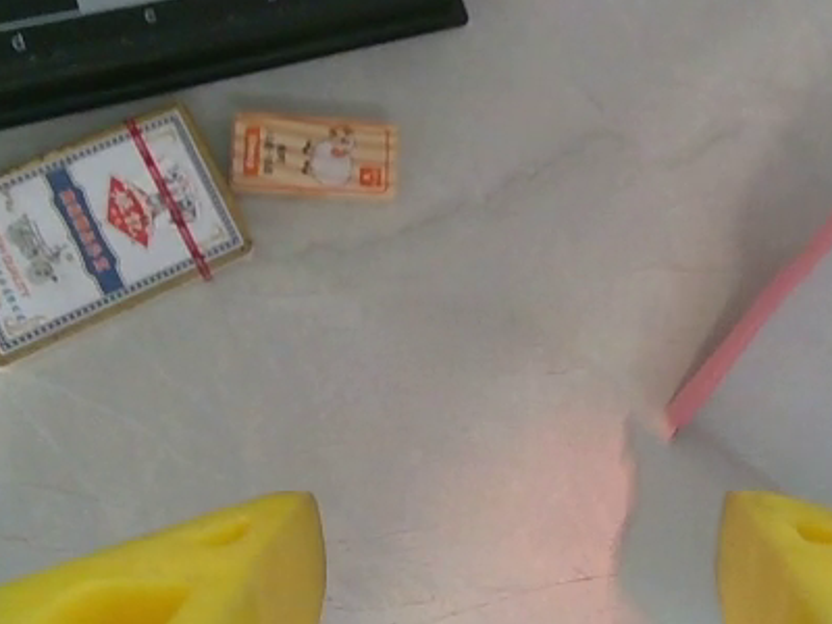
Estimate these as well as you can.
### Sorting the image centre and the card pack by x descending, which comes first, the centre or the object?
the centre

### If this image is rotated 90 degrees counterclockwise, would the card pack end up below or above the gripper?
below

